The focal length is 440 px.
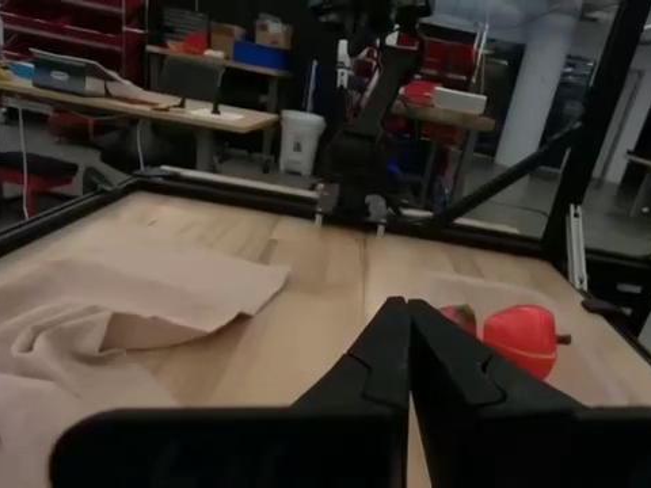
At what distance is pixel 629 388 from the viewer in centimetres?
41.7

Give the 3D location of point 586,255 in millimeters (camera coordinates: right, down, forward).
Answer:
(458, 20, 728)

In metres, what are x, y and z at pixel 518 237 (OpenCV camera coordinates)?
(0.364, -0.012, 0.796)

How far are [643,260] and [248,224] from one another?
0.701 meters

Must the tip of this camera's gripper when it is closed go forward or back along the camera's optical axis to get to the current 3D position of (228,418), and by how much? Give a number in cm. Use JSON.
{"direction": "back", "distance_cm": 7.2}

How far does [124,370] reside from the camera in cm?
35.0

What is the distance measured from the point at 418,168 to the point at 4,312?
309.6 centimetres

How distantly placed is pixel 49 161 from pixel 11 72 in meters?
0.530

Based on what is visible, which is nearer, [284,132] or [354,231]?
[354,231]

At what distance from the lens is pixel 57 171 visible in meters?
2.582

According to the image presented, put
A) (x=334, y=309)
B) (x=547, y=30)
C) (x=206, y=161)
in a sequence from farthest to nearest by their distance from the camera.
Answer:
(x=547, y=30) → (x=206, y=161) → (x=334, y=309)

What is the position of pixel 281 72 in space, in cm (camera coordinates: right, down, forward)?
(-44.9, -179.2, 465.5)

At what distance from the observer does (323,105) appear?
5.126m

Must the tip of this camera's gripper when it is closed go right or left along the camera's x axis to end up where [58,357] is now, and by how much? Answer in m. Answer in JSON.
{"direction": "left", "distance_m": 0.207}

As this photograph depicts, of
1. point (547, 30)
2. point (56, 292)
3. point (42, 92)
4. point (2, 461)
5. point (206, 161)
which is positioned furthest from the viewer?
point (547, 30)

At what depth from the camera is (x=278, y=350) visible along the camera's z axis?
407mm

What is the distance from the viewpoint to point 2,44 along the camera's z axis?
440.1cm

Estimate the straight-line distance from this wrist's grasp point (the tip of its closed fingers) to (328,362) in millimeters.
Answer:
304

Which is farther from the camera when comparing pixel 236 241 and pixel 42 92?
pixel 42 92

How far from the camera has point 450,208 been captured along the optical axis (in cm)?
75.8

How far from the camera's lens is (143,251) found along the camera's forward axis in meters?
0.546

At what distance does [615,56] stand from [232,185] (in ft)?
2.204

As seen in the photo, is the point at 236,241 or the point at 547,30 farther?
the point at 547,30

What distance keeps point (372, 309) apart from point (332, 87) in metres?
4.951

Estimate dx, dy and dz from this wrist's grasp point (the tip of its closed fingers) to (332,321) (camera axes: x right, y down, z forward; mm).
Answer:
(-12, 62, 356)

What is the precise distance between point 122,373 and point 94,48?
503.4cm

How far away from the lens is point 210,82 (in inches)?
109.48
